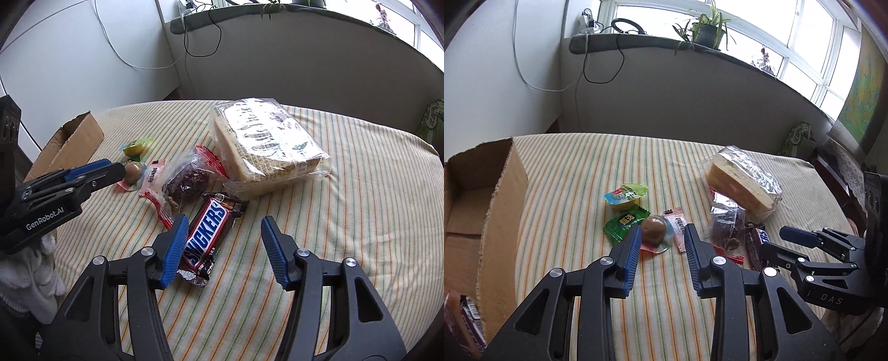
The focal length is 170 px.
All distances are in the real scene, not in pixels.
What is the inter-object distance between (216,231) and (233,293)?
5.0 cm

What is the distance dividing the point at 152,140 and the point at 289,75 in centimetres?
51.8

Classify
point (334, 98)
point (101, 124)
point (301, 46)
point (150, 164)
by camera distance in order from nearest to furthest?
point (150, 164) < point (101, 124) < point (301, 46) < point (334, 98)

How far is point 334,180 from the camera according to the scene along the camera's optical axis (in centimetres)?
14.5

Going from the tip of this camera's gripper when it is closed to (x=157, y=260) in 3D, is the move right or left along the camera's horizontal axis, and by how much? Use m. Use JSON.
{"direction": "left", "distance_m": 0.033}

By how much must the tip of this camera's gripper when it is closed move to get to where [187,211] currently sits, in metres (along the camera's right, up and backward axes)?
(-0.034, 0.003, -0.025)

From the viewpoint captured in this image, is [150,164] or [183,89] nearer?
[150,164]

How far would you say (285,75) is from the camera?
497mm

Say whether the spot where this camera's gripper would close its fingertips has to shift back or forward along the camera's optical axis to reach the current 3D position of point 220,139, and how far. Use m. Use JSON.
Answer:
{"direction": "forward", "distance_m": 0.043}

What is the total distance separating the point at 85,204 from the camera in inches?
6.99

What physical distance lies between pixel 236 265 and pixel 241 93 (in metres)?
0.643

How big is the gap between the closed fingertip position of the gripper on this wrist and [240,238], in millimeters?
19

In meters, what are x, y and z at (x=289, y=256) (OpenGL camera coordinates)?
(0.030, -0.037, -0.068)

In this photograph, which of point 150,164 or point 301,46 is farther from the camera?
point 301,46

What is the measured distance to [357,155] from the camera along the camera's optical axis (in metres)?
0.156

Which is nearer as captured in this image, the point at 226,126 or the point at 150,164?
the point at 226,126

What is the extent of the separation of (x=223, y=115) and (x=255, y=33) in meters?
0.494

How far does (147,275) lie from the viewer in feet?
0.200

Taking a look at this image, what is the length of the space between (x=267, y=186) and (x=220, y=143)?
6.6cm

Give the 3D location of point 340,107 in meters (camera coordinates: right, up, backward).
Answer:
(0.436, 0.252, -0.486)

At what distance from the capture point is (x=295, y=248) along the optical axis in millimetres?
73

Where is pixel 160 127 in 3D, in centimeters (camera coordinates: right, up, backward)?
(-9.9, 7.7, -25.0)

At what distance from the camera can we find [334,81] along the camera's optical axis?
0.429 meters

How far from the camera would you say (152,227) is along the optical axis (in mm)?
149

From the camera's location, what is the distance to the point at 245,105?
0.173 meters

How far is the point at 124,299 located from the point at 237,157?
164 millimetres

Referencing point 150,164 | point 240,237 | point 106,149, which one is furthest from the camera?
point 106,149
